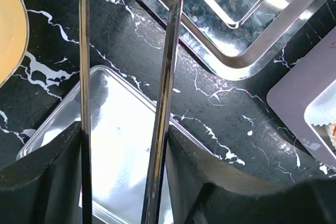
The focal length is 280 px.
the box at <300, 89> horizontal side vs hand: right
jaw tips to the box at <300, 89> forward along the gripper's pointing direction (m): 0.082
